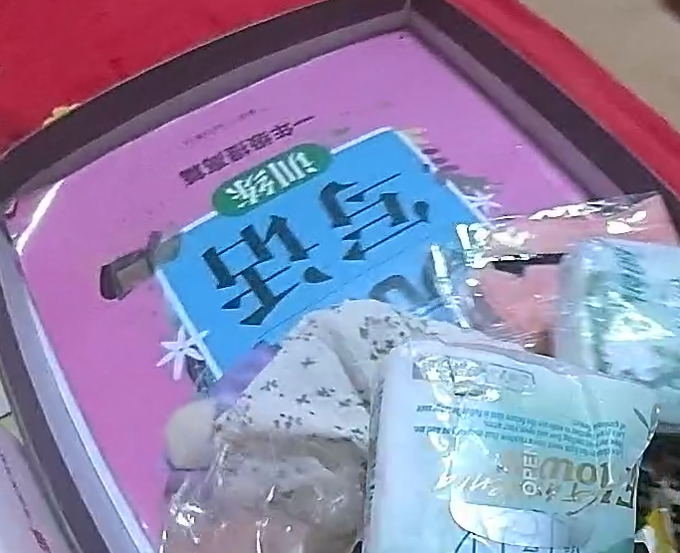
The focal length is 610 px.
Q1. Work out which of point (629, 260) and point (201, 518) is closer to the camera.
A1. Point (201, 518).

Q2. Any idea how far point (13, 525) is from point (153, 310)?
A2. ~109 mm.

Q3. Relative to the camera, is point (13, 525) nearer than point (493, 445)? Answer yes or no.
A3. No.

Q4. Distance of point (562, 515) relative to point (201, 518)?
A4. ~76 mm.

